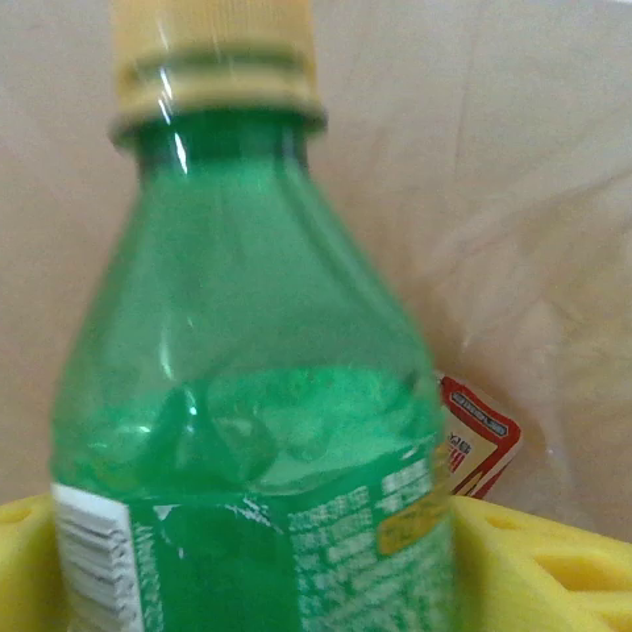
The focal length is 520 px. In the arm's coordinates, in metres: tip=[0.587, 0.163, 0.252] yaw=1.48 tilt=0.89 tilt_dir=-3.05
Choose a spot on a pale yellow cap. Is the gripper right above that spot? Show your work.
Pale yellow cap: pixel (216, 55)
Where the gripper would land: (258, 520)
Offset right in the picture: about 0.006 m (measured in the arm's xy plane; from this camera angle, the point appears left of the landing spot)
Offset up in the picture: about 0.055 m
Picture right, in the arm's axes = (cos(yaw), sin(yaw)) = (cos(1.48), sin(1.48)) = (0.091, 0.996)
Picture up, in the arm's axes = (-sin(yaw), cos(yaw)) = (-0.996, 0.091)
Move = offset right * picture right + offset up * picture up = 0.006 * (0.091, 0.996) + 0.055 * (-0.996, 0.091) = (-0.054, 0.011) m
New position = tip + move = (0.587, 0.163) + (-0.054, 0.011) = (0.533, 0.174) m
Distance to move = sqrt((-0.054)^2 + 0.011^2) = 0.055 m
Lined up (within 0.02 m)? 0.055 >= 0.02, so no
